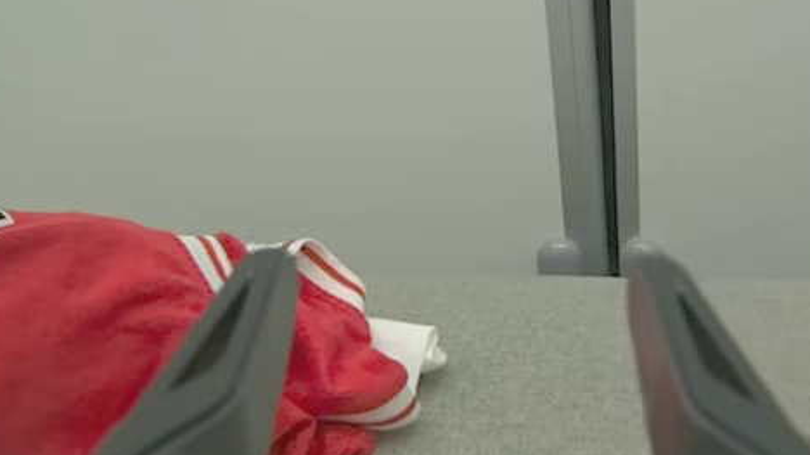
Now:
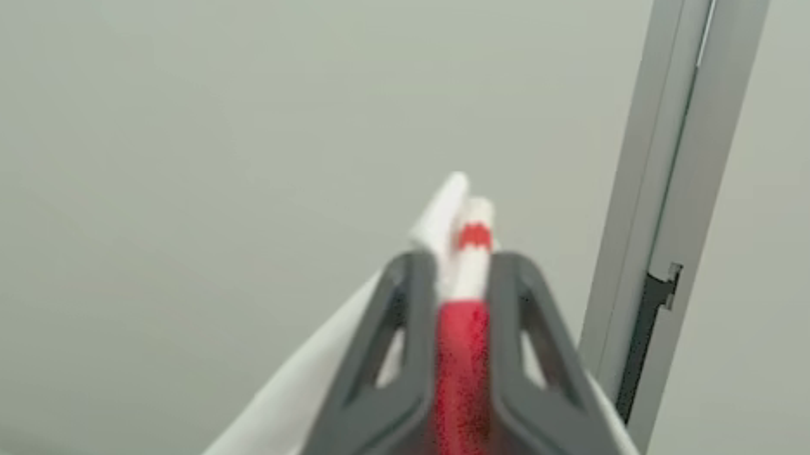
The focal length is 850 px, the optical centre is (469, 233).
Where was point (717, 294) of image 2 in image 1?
out of view
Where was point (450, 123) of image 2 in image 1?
out of view
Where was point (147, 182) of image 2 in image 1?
[100, 32]
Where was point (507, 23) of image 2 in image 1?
out of view
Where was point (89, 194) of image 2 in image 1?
[49, 68]
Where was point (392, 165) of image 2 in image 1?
out of view
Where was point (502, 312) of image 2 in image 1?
on the gripper
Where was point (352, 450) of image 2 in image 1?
on the gripper
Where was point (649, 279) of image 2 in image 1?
out of view
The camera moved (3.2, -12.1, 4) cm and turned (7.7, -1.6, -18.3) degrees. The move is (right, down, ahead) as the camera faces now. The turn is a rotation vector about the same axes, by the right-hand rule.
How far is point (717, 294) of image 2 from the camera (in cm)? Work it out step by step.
Match in image 1: out of view, so can't triangulate
Estimated depth ~ 57.1 cm
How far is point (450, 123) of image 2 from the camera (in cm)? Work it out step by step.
Match in image 1: out of view, so can't triangulate
Estimated depth ~ 61.4 cm
